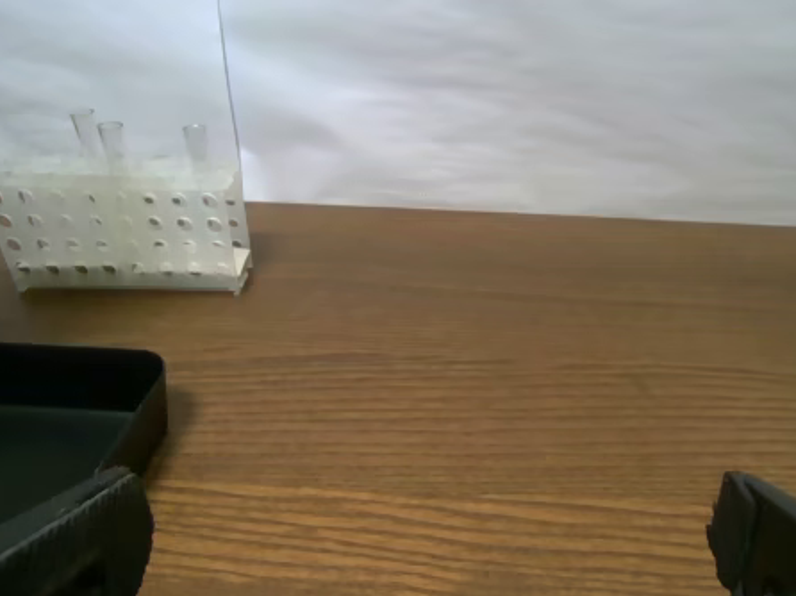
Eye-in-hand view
Relative to the gripper, how far over to the left or right is the rack at column 120, row 229?
[A] right: 9 in
[B] left: 9 in
[B] left: 9 in

The tray at column 24, row 386 is on the left or the right of the end effector?
[A] right
[B] left
[B] left

Along the gripper's pointing direction, how far is the fingertip plane from the tray at column 24, row 386?
[A] 5 in
[B] 8 in
[B] 8 in

